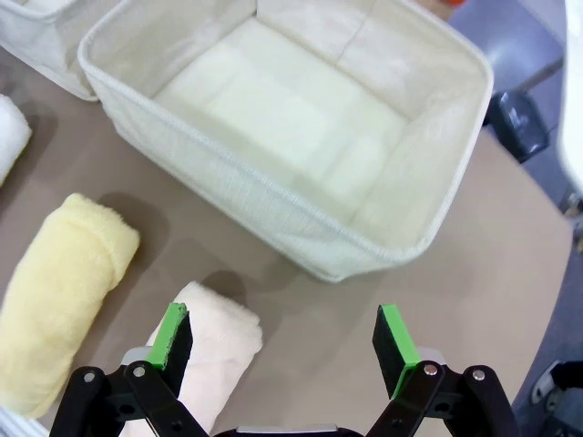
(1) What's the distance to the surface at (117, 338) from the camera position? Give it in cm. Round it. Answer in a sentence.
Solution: The range from the camera to the surface at (117, 338) is 26 cm.
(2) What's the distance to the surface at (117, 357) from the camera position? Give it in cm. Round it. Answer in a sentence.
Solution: The range from the camera to the surface at (117, 357) is 26 cm.
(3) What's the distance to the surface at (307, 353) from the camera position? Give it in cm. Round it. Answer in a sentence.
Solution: The range from the camera to the surface at (307, 353) is 29 cm.
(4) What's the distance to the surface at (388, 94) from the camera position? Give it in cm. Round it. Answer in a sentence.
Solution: The range from the camera to the surface at (388, 94) is 33 cm.
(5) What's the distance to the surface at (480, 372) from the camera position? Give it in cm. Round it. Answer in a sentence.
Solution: The range from the camera to the surface at (480, 372) is 9 cm.
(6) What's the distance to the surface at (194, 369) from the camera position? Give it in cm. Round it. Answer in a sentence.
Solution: The range from the camera to the surface at (194, 369) is 20 cm.
